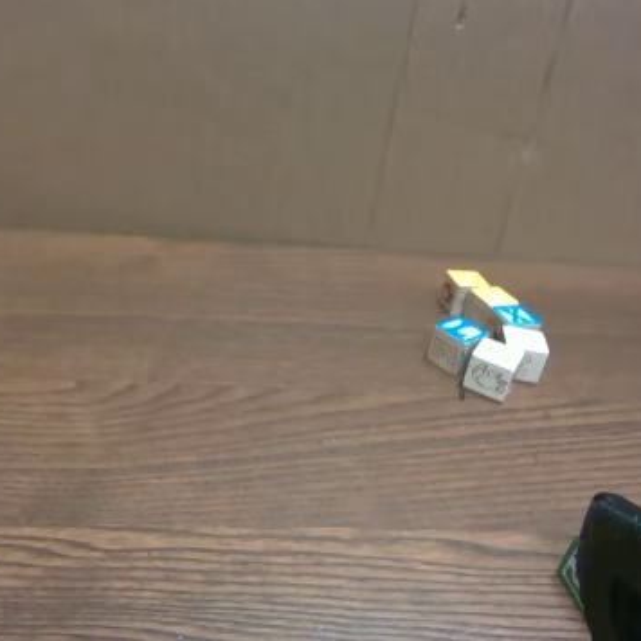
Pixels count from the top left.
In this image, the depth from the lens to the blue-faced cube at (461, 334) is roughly 429 mm.
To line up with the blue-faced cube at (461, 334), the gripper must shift right.
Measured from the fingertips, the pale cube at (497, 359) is 348 mm away.
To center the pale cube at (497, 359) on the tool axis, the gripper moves 160 mm right and 131 mm down.
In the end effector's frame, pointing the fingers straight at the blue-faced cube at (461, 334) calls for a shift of 143 mm right and 127 mm down.
